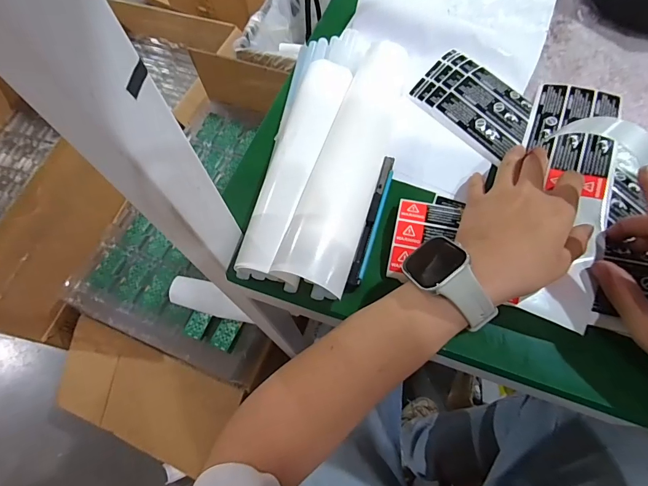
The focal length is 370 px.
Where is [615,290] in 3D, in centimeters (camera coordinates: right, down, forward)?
(21.3, 3.5, 26.7)

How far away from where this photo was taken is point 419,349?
0.253m

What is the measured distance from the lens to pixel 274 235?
30.2 centimetres

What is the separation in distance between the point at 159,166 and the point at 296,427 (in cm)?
19.3

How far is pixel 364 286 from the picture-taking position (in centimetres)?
31.3

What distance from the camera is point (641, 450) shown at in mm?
400

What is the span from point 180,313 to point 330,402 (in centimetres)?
65.0

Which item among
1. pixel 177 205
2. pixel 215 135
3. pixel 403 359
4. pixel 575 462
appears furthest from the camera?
pixel 215 135

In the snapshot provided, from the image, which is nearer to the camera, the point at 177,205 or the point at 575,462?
the point at 177,205

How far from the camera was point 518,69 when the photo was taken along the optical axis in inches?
15.07

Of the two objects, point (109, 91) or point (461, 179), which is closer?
point (109, 91)

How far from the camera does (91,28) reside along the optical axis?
14.4 cm

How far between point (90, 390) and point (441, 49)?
1.056 m

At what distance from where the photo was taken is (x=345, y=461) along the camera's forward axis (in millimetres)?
427

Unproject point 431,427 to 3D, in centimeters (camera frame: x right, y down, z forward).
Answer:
(19.6, 33.5, 66.4)

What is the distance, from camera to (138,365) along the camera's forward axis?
34.28 inches

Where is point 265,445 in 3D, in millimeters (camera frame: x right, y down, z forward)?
(-42, 144, 261)

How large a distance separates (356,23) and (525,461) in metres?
0.564

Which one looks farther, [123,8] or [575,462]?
[123,8]

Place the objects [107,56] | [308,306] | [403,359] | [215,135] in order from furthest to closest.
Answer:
[215,135], [308,306], [403,359], [107,56]

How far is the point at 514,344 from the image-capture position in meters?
0.285

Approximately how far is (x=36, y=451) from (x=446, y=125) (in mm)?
1273

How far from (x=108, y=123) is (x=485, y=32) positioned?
41.3 cm
